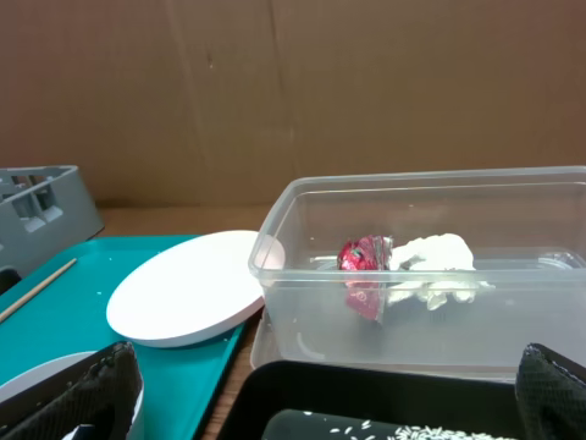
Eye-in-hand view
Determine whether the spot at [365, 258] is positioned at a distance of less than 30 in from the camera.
Yes.
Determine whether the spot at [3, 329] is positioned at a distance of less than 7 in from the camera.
No.
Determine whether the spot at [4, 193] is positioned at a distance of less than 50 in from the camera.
Yes.
